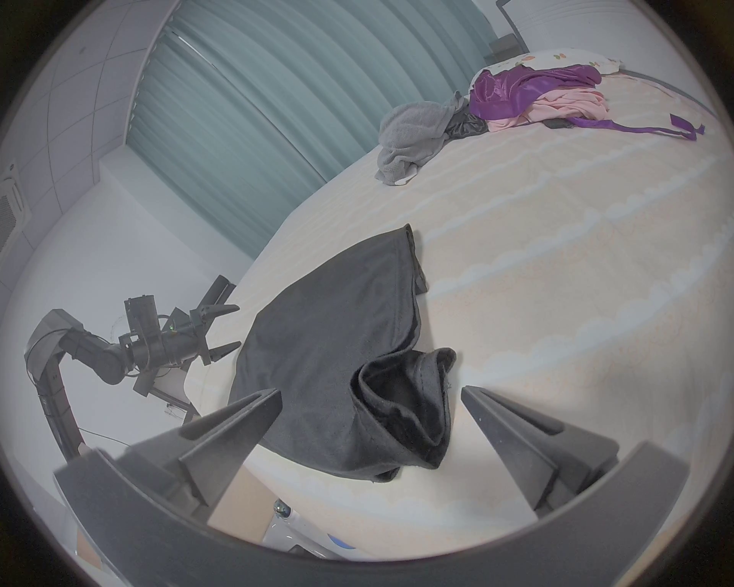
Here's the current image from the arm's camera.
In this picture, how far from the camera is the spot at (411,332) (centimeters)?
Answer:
13.9 centimeters
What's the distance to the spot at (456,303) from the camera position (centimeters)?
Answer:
14.0 centimeters
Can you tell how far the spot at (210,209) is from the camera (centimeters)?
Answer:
187.9 centimeters
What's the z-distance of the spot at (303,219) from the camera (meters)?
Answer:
0.828 meters
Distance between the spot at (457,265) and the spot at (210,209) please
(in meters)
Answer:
2.781 meters
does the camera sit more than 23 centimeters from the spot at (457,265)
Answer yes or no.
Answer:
no
